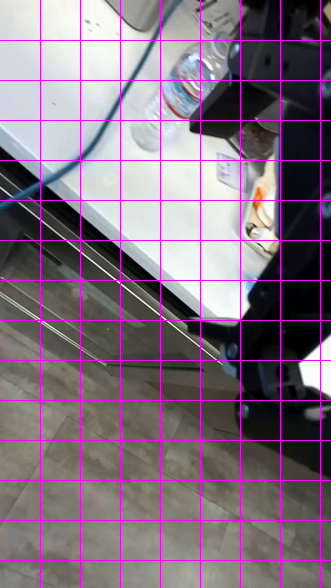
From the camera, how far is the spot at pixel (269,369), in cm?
11.2 cm.
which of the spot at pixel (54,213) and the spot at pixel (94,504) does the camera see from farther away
The spot at pixel (94,504).
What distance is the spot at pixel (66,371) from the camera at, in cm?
127.6 cm.
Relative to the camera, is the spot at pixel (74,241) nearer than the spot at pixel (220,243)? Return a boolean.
True
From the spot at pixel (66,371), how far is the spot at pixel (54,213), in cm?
91.4 cm.
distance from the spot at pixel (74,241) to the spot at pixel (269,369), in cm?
44.7 cm.
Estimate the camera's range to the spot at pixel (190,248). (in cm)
55.3 cm.
